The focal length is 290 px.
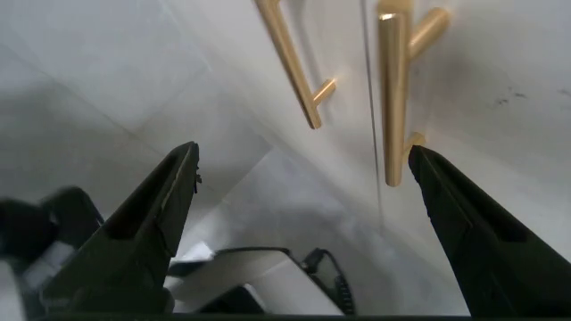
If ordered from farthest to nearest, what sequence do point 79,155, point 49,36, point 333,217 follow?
1. point 333,217
2. point 79,155
3. point 49,36

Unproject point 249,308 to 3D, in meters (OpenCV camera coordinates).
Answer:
(-0.074, 0.303, 0.600)

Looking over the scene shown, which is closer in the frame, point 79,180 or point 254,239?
point 79,180

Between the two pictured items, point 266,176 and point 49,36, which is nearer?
point 49,36

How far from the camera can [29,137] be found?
48.5 centimetres

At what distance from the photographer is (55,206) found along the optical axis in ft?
1.713

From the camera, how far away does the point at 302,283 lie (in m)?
0.563

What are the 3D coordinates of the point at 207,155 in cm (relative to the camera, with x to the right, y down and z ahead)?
(-20.1, -1.3, 75.7)

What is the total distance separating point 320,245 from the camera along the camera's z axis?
2.624ft

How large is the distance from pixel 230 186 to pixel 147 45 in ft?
1.692

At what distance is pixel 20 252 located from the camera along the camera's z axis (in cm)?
46.4

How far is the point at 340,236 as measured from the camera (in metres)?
0.779

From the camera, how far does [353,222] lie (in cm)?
77.8

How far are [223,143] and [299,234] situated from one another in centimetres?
33.1

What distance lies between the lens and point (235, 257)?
66.3 cm

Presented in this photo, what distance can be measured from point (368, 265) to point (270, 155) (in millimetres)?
431

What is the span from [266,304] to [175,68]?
48.3 centimetres

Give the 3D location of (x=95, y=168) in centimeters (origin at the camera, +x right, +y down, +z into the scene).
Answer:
(-39.0, 1.5, 59.9)

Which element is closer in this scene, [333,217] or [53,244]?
[53,244]

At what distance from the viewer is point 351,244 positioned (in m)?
0.760

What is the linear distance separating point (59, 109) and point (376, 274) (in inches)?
28.42

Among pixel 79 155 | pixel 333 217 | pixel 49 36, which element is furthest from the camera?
pixel 333 217
